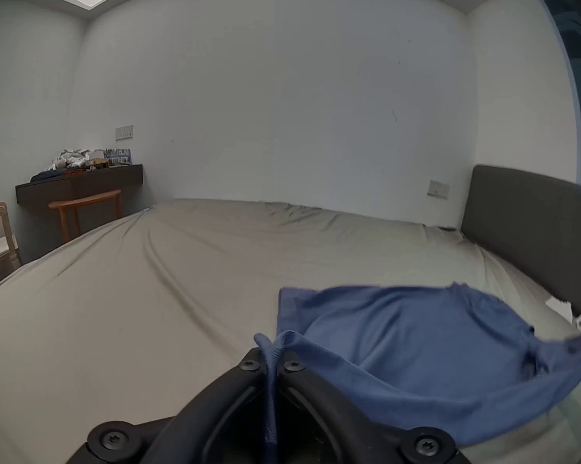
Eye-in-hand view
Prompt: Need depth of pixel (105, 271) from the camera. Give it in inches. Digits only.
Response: 16.8

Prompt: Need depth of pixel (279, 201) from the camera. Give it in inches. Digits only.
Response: 53.0

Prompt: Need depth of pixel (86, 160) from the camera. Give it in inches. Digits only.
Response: 39.3

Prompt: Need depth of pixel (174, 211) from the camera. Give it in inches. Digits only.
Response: 39.7

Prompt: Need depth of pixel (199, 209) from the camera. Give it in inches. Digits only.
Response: 42.9

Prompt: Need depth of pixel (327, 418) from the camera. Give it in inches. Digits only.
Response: 2.0

